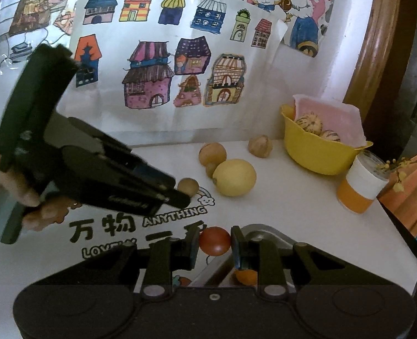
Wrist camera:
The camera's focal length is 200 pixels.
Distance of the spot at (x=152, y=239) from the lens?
21.9 centimeters from the camera.
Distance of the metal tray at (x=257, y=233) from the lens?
24.1 centimeters from the camera.
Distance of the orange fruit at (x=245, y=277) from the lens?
18.2 centimeters from the camera.
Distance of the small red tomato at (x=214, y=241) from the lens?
13.5 centimeters from the camera.
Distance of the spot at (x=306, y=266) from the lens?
6.5 centimeters from the camera.
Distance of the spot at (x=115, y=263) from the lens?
6.8 centimeters from the camera.
